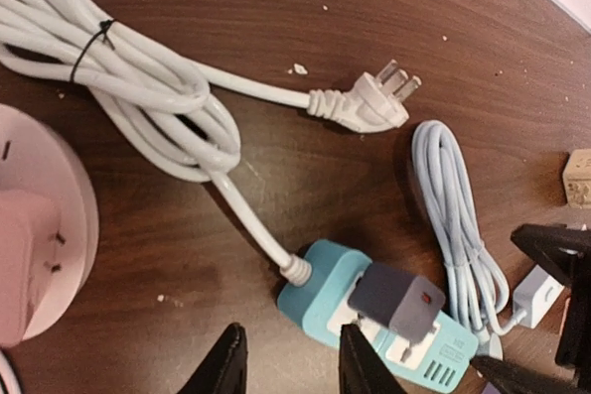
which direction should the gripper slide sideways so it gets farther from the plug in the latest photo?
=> left
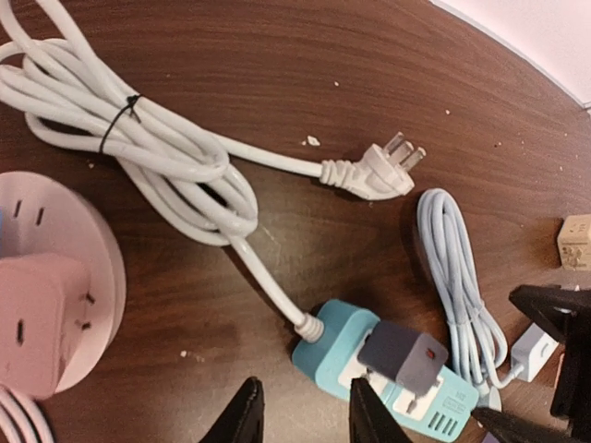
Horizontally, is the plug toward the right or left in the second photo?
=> right
